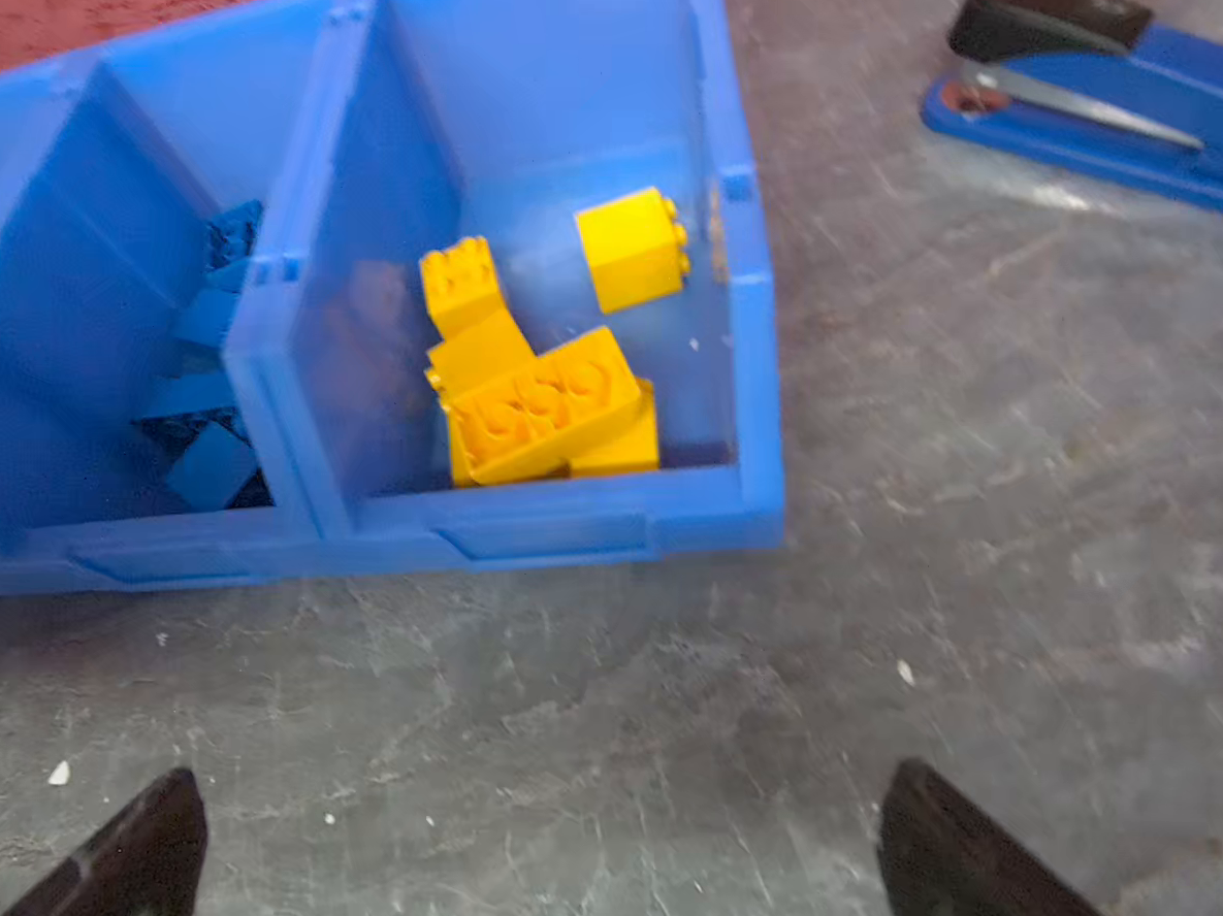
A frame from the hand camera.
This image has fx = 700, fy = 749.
### In camera-relative terms, what left/right, up/down and forward/back movement carries the yellow lego at (632,232) to the position of the stapler at (1079,86)?
Options: 17.8 centimeters right, then 5.0 centimeters down, then 2.2 centimeters back | 17.8 centimeters left, then 5.0 centimeters up, then 2.2 centimeters back | 17.8 centimeters right, then 5.0 centimeters up, then 2.2 centimeters back | 17.8 centimeters left, then 5.0 centimeters down, then 2.2 centimeters back
17.8 centimeters right, then 5.0 centimeters up, then 2.2 centimeters back

### The stapler: which way does the yellow brick at (459,274) have to move to get there, right or left?
Options: left | right
right

### The yellow brick at (459,274) won't move. To reach it, does the stapler go up or down in the image?
Options: up | down
down

### Quick one: the yellow lego at (632,232) narrower than 10 centimeters?
Options: Yes | No
Yes

### Hey, can you tell me if the yellow brick at (459,274) is narrower than 2 centimeters?
Options: No | Yes
No

